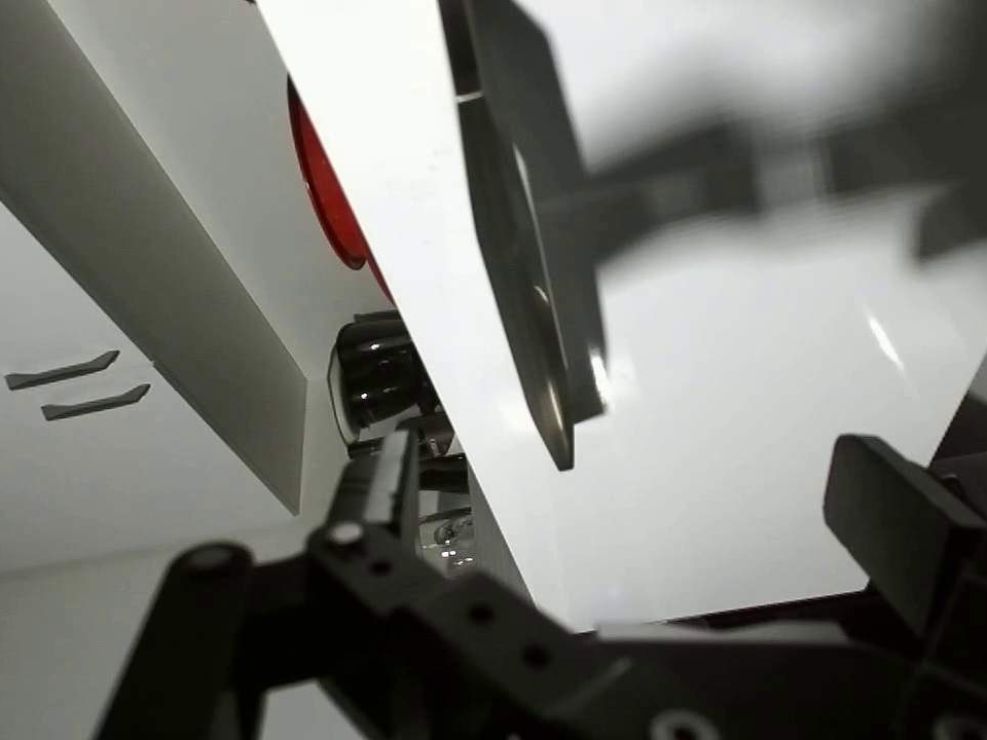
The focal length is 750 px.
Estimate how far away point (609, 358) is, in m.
0.261
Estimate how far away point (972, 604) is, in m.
0.094
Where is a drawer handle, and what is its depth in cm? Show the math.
Location: (58, 412)
Edges: (43, 414), (146, 392)
Span in pixels = sqrt((146 - 43)^2 + (414 - 392)^2) = 105 px
True span: about 15.6 cm
Distance = focal length * true span / span in pixels = 750 * 15.6 / 105 = 111.4 cm
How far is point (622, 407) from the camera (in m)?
0.287
